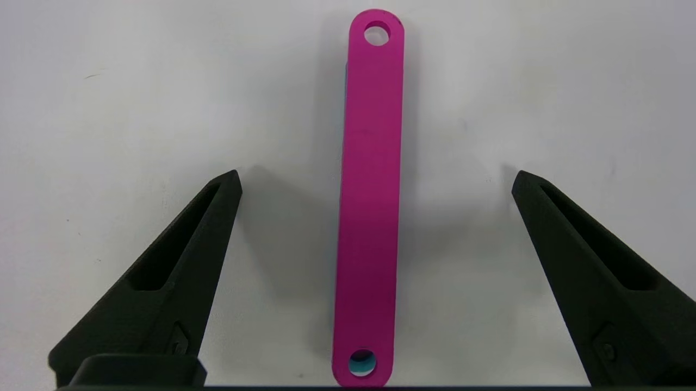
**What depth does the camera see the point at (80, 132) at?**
13.3 centimetres

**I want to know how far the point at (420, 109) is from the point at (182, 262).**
10.2 centimetres

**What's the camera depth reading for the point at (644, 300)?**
7.4 centimetres

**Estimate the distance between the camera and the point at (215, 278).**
10.2 centimetres

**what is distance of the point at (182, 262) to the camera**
8.3 centimetres

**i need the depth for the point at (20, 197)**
12.9 centimetres

